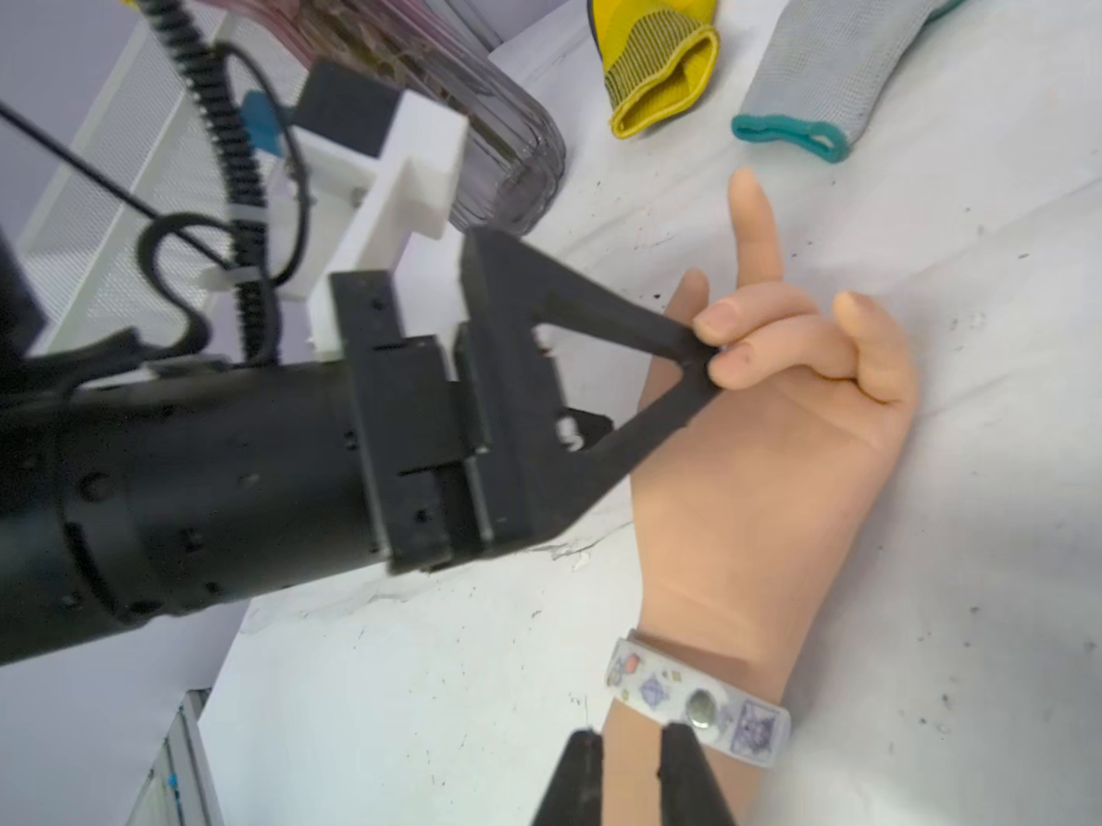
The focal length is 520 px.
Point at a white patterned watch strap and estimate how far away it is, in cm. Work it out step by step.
Position in the image: (741, 725)
Edge pixels: (609, 665), (784, 744)
Size in pixels = √((784 - 609)² + (744 - 665)²) = 192 px
True size ≈ 5.3 cm
Depth = focal length × true size / size in pixels = 520 × 5.3 / 192 = 14.4 cm
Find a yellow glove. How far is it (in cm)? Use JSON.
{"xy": [658, 40], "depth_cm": 30.1}
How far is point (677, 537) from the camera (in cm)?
16.4
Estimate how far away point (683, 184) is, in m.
0.293
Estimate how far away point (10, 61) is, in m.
0.372
